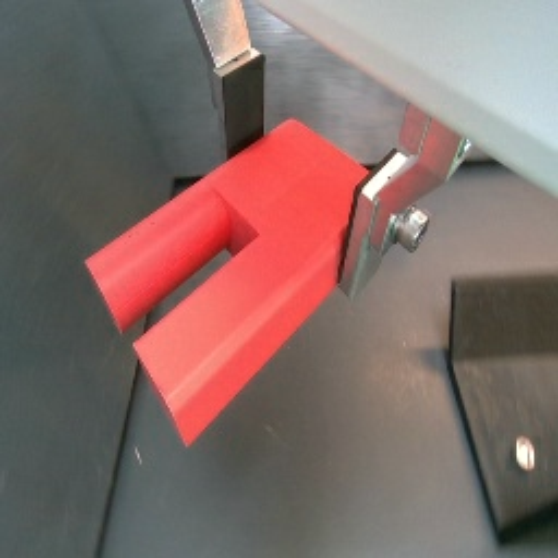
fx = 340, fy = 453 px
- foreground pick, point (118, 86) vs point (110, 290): Point (110, 290)
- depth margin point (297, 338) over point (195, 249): 89 mm
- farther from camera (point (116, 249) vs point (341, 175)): Point (341, 175)
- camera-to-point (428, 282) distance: 254 mm
